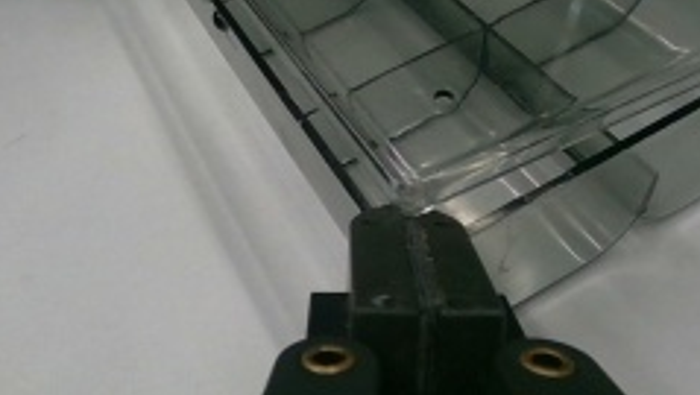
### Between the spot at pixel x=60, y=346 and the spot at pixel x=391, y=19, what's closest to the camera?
The spot at pixel x=60, y=346, I think.

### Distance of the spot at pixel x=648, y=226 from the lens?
The camera is 15.8 cm from the spot at pixel x=648, y=226.

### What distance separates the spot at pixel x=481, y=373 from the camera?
Roughly 7.5 cm.

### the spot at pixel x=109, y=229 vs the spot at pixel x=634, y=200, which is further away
The spot at pixel x=109, y=229 sits farther back.

